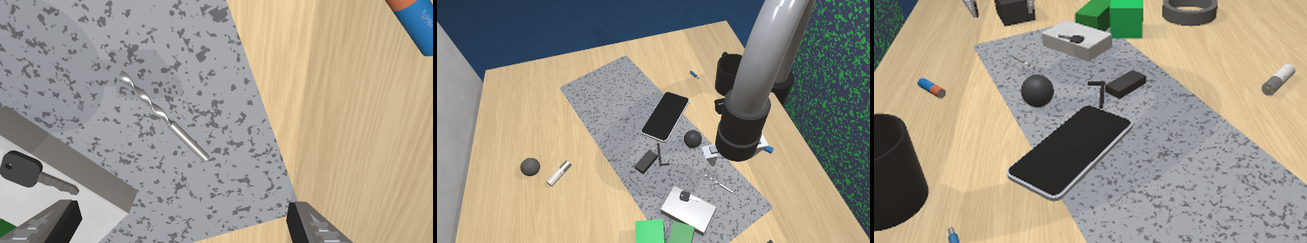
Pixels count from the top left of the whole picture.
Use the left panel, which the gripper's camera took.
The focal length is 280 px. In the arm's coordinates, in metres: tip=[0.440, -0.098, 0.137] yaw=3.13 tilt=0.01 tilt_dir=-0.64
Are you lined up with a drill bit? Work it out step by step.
Drill bit: at (164, 117)
Where the gripper would land: (199, 109)
Gap right in the image ≈ -0.021 m
Gap up in the image ≈ -0.003 m
Image right, in the arm's axes = (cos(yaw), sin(yaw)) = (cos(3.13), sin(3.13)) = (-1.000, 0.012)
Image up, in the arm's axes = (-sin(yaw), cos(yaw)) = (-0.012, -1.000)
Move = gap right × image right + gap up × image up = -0.021 × (-1.000, 0.012) + (-0.003) × (-0.012, -1.000) = (0.021, 0.003) m
Goal = tip + move = (0.440, -0.098) + (0.021, 0.003) = (0.461, -0.095) m
Length of the move = √(0.021² + 0.003²) = 0.021 m
Lined up (within 0.02 m)? 0.021 ≥ 0.02, so no
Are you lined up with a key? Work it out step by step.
Key: at (30, 173)
Where the gripper would land: (199, 109)
Gap right in the image ≈ -0.095 m
Gap up in the image ≈ -0.030 m
Image right, in the arm's axes = (cos(yaw), sin(yaw)) = (cos(3.13), sin(3.13)) = (-1.000, 0.012)
Image up, in the arm's axes = (-sin(yaw), cos(yaw)) = (-0.012, -1.000)
Move = gap right × image right + gap up × image up = -0.095 × (-1.000, 0.012) + (-0.030) × (-0.012, -1.000) = (0.095, 0.029) m
Goal = tip + move = (0.440, -0.098) + (0.095, 0.029) = (0.535, -0.069) m
Length of the move = √(0.095² + 0.029²) = 0.099 m
Lined up (within 0.02 m)? 0.099 ≥ 0.02, so no
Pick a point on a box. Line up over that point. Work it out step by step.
Box: at (66, 165)
Where the gripper would land: (199, 109)
Gap right in the image ≈ -0.080 m
Gap up in the image ≈ -0.032 m
Image right, in the arm's axes = (cos(yaw), sin(yaw)) = (cos(3.13), sin(3.13)) = (-1.000, 0.012)
Image up, in the arm's axes = (-sin(yaw), cos(yaw)) = (-0.012, -1.000)
Move = gap right × image right + gap up × image up = -0.080 × (-1.000, 0.012) + (-0.032) × (-0.012, -1.000) = (0.080, 0.031) m
Goal = tip + move = (0.440, -0.098) + (0.080, 0.031) = (0.520, -0.067) m
Length of the move = √(0.080² + 0.031²) = 0.086 m
Lined up already (within 0.02 m)? 0.086 ≥ 0.02, so no
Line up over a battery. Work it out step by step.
Battery: at (416, 21)
Where the gripper would land: (199, 109)
Gap right in the image ≈ 0.106 m
Gap up in the image ≈ 0.054 m
Image right, in the arm's axes = (cos(yaw), sin(yaw)) = (cos(3.13), sin(3.13)) = (-1.000, 0.012)
Image up, in the arm's axes = (-sin(yaw), cos(yaw)) = (-0.012, -1.000)
Move = gap right × image right + gap up × image up = 0.106 × (-1.000, 0.012) + 0.054 × (-0.012, -1.000) = (-0.107, -0.053) m
Goal = tip + move = (0.440, -0.098) + (-0.107, -0.053) = (0.333, -0.151) m
Length of the move = √((-0.107)² + (-0.053)²) = 0.119 m
Lined up already (within 0.02 m)? 0.119 ≥ 0.02, so no
